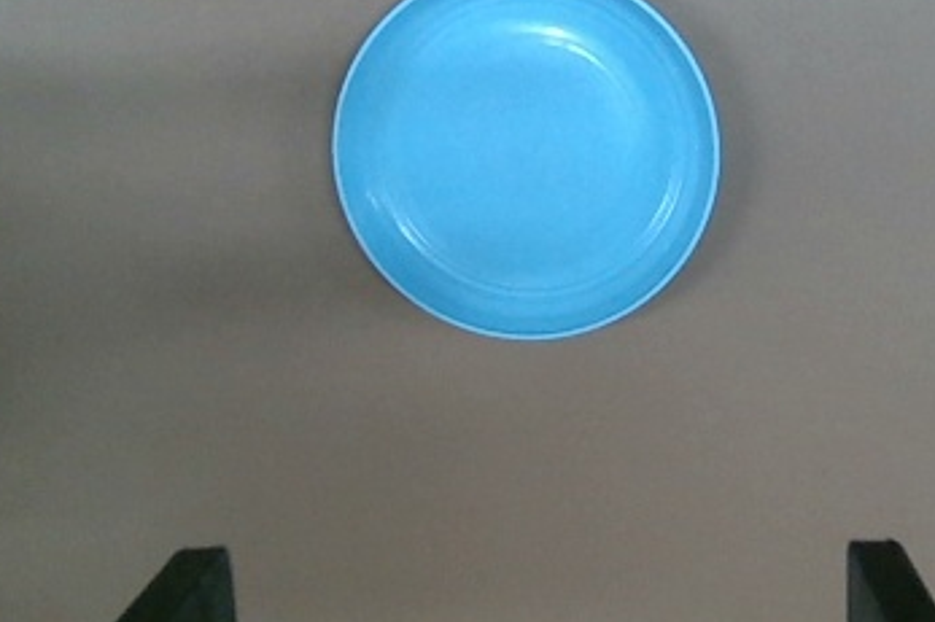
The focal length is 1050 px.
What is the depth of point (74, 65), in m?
0.550
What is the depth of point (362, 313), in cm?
57.7
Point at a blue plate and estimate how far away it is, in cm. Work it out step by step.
Location: (526, 146)
Opposite edges: (335, 149), (718, 149)
Apparent size = 718 − 335 = 383 px
Real size ≈ 19.5 cm
Depth = focal length × real size / apparent size = 1050 × 19.5 / 383 = 53.5 cm
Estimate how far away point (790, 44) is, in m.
0.542
